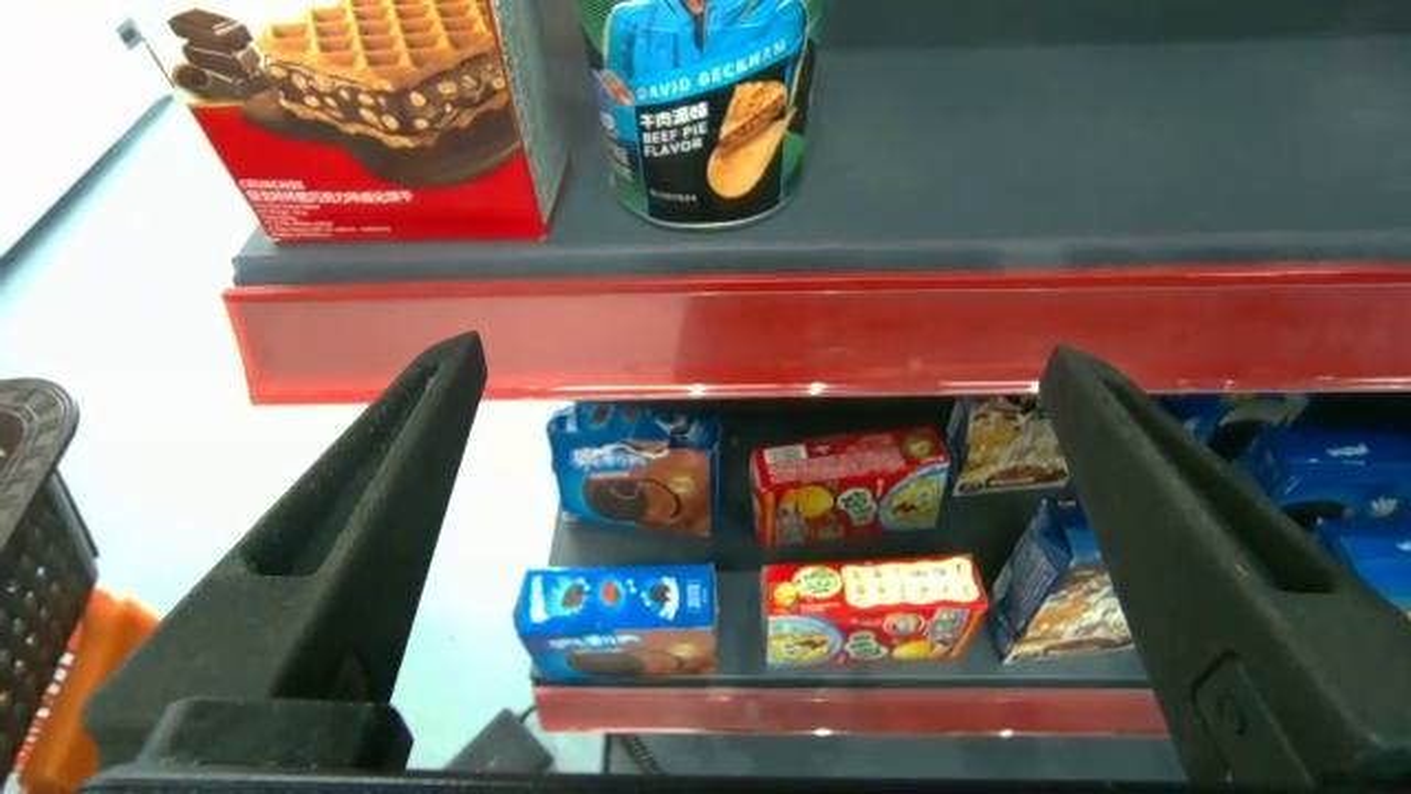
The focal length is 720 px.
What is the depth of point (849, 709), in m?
0.510
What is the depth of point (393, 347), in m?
0.227
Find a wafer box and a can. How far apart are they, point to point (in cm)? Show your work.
Wafer box: pixel (378, 111), depth ≈ 19.5 cm
Can: pixel (704, 100), depth ≈ 19.6 cm
Offset across the image ≈ 8.9 cm
Depth offset = 19.6 - 19.5 = 0.1 cm
Straight-line distance = √(offset across the image² + depth offset²) = √(8.9² + 0.1²) = 8.9 cm
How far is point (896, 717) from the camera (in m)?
0.514
